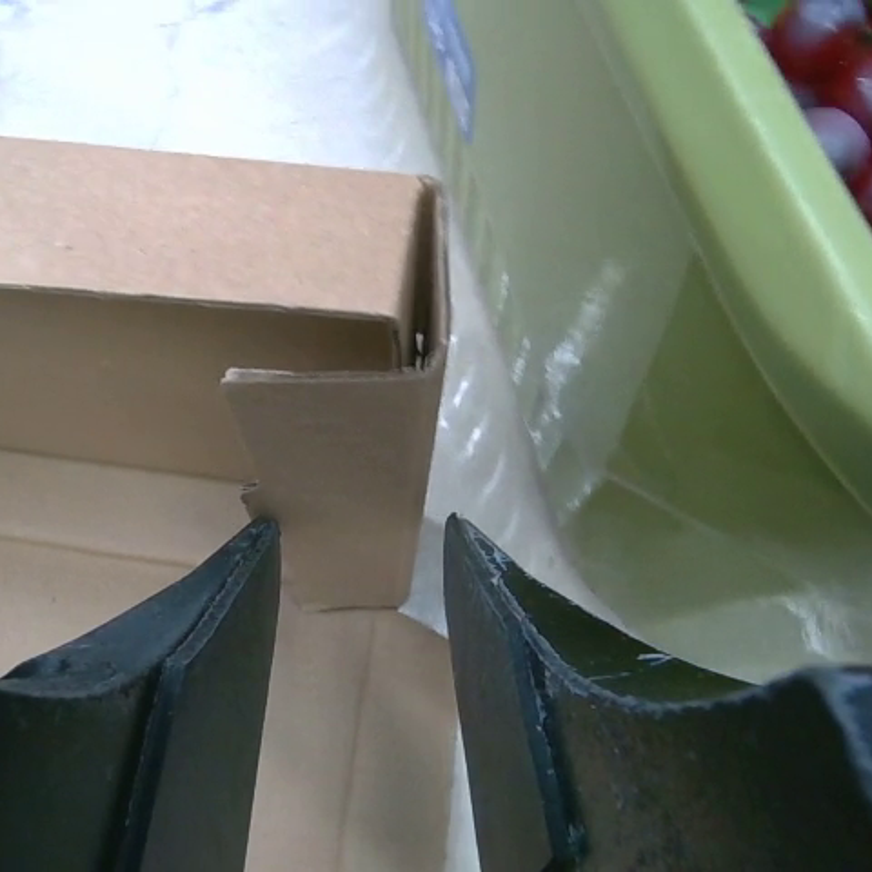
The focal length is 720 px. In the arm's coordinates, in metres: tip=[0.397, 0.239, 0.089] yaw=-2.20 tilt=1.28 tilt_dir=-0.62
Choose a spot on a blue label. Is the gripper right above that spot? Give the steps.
Blue label: at (451, 46)
Going straight down, the gripper lands at: (356, 532)
Gap right in the picture ~ 0.024 m
Gap up in the picture ~ 0.124 m
Picture right, in the arm's axes = (cos(yaw), sin(yaw)) = (cos(-2.20), sin(-2.20)) = (-0.589, -0.808)
Picture up, in the arm's axes = (-sin(yaw), cos(yaw)) = (0.808, -0.589)
Move = gap right * picture right + gap up * picture up = 0.024 * (-0.589, -0.808) + 0.124 * (0.808, -0.589) = (0.086, -0.092) m
Goal = tip + move = (0.397, 0.239) + (0.086, -0.092) = (0.483, 0.147) m
Distance to move = sqrt(0.086**2 + (-0.092)**2) = 0.126 m
Lined up (within 0.02 m)? 0.126 >= 0.02, so no
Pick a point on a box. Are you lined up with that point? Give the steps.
Box: at (48, 349)
Going straight down, the gripper lands at: (356, 532)
Gap right in the picture ~ -0.055 m
Gap up in the picture ~ 0.024 m
Picture right, in the arm's axes = (cos(yaw), sin(yaw)) = (cos(-2.20), sin(-2.20)) = (-0.589, -0.808)
Picture up, in the arm's axes = (-sin(yaw), cos(yaw)) = (0.808, -0.589)
Move = gap right * picture right + gap up * picture up = -0.055 * (-0.589, -0.808) + 0.024 * (0.808, -0.589) = (0.052, 0.030) m
Goal = tip + move = (0.397, 0.239) + (0.052, 0.030) = (0.449, 0.269) m
Distance to move = sqrt(0.052**2 + 0.030**2) = 0.060 m
Lined up (within 0.02 m)? 0.060 >= 0.02, so no
